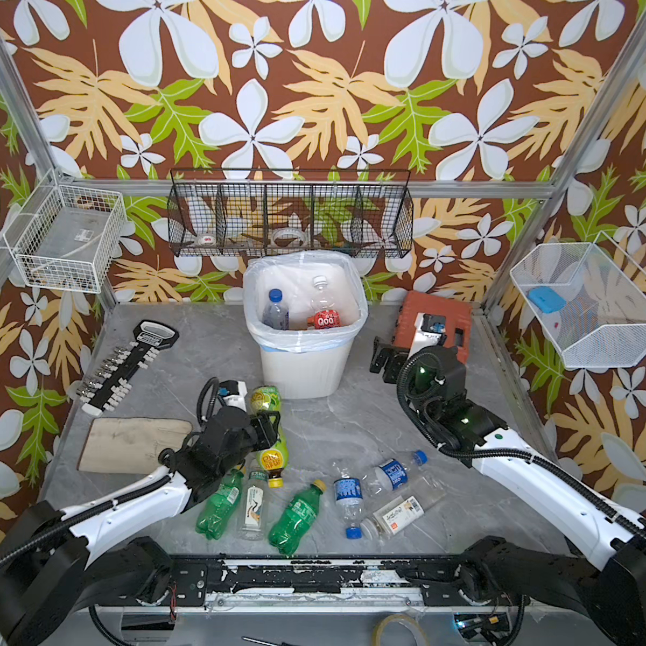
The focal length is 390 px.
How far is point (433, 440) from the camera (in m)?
0.582
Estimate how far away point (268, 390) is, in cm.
83.7
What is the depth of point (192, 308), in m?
1.216
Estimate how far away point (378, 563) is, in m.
0.786
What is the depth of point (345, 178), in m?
0.939
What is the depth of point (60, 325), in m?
0.993
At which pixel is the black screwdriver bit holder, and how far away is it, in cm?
(99, 394), 101.4 cm
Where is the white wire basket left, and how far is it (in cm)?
(64, 238), 86.5 cm
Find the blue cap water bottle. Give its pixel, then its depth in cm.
(392, 474), 84.3 cm
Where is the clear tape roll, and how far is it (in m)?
(286, 235), 0.997 m
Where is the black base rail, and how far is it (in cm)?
(209, 582), 76.3 cm
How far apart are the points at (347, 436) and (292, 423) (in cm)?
14.0
